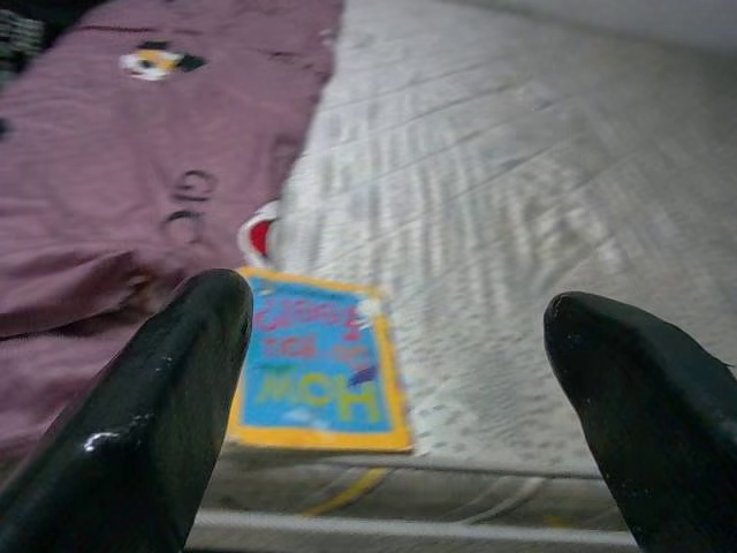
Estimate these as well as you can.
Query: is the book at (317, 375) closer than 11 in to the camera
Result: No.
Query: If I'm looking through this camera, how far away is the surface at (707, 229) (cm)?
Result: Roughly 75.7 cm.
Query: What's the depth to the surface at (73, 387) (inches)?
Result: That's 14.8 in.
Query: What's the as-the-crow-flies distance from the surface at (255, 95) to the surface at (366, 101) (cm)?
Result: Roughly 20.2 cm.
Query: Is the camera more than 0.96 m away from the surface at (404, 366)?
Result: No.
